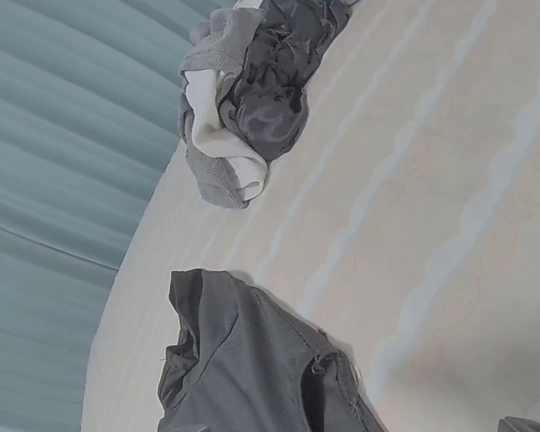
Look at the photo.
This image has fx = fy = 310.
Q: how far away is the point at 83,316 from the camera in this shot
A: 175 cm
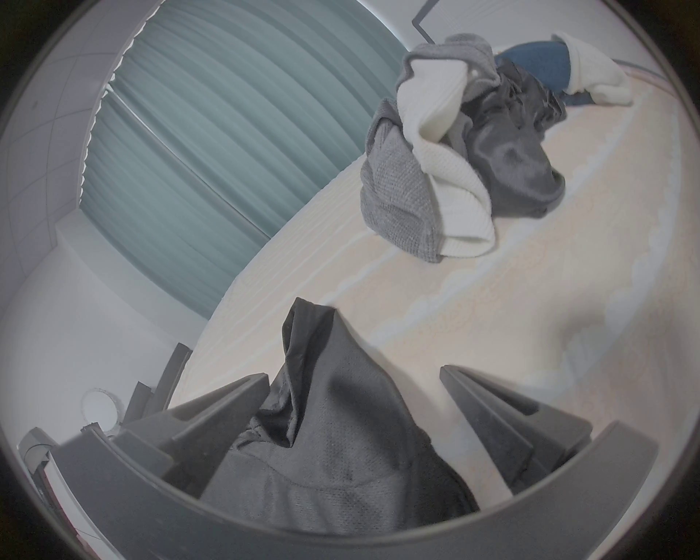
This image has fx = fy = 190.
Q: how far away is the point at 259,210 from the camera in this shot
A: 138 cm
